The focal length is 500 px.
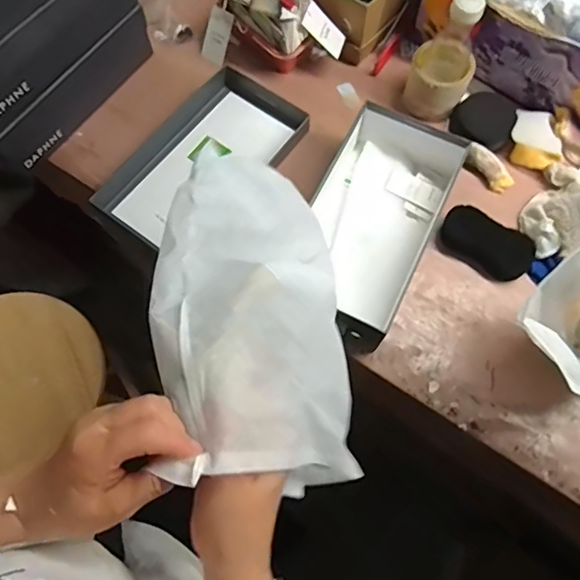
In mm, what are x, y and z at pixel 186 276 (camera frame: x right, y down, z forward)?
(-89, -11, 434)

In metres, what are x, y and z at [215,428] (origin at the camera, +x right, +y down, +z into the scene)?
(-0.049, 0.091, 0.331)

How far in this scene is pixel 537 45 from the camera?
0.681 metres

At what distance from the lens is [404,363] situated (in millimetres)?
653

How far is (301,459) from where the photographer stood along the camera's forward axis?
366 mm

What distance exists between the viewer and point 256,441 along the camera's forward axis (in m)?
0.333

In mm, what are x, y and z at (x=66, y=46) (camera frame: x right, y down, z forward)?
(-302, -330, 682)

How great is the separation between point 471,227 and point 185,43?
55.1cm

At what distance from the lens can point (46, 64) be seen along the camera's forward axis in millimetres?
667

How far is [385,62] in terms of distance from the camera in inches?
31.92

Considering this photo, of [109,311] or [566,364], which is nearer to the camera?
[566,364]

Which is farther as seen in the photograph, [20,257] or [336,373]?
[20,257]

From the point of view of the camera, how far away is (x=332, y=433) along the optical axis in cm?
39.6

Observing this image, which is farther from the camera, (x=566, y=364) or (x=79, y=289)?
(x=79, y=289)

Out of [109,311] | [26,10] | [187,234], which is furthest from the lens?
[109,311]

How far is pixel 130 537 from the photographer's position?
43.1 cm

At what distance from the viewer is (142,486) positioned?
1.043 ft

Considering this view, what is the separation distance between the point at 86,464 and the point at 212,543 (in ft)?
0.320

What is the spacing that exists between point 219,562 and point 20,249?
1.000 m

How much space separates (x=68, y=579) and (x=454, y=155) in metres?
0.629

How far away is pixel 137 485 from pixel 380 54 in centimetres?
76.2

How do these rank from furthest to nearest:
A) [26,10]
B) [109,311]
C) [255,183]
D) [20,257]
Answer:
[109,311], [20,257], [26,10], [255,183]

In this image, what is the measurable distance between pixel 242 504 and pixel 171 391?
0.090 metres
